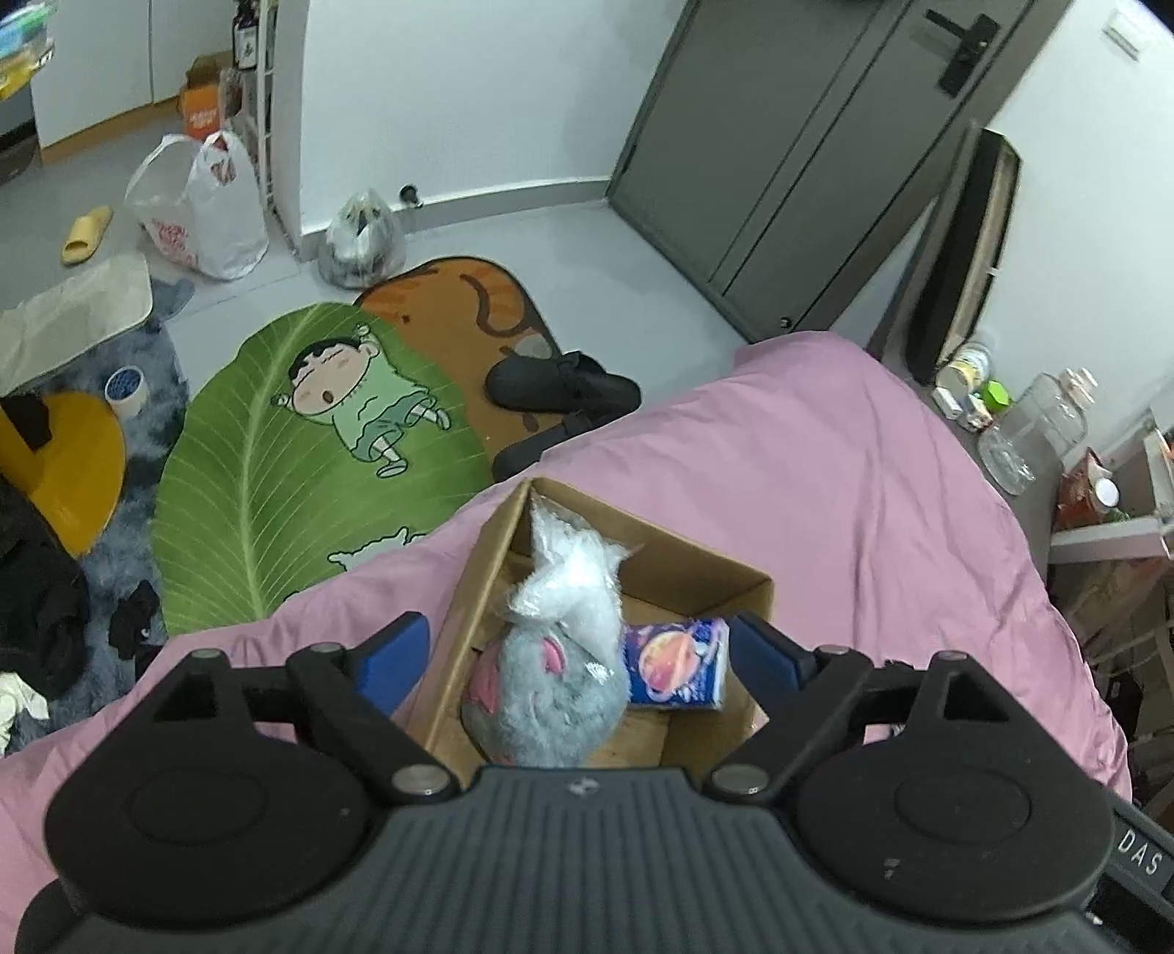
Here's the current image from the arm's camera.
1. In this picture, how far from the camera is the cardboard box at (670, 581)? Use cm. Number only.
33
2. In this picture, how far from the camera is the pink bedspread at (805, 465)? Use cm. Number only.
47
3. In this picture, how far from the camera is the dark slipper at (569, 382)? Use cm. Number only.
97
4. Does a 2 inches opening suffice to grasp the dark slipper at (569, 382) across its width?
No
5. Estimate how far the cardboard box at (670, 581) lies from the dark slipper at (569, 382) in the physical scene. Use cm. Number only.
69
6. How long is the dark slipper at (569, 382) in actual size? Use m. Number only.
0.29
